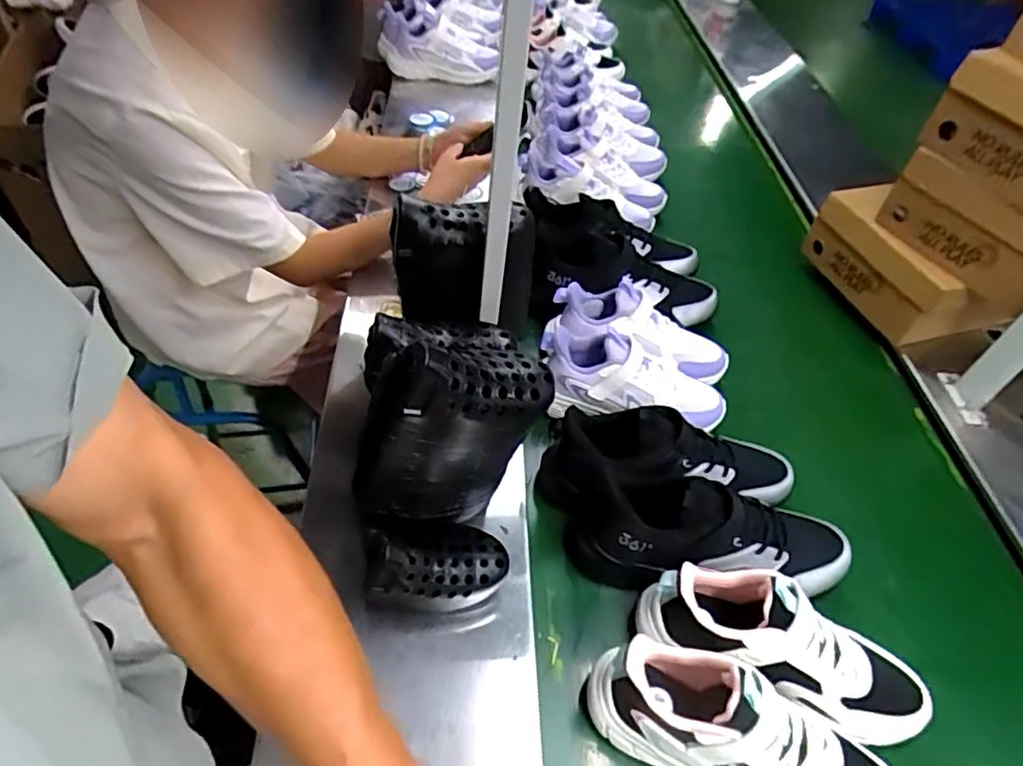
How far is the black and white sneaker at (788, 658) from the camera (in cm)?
55.5
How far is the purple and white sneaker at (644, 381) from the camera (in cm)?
76.2
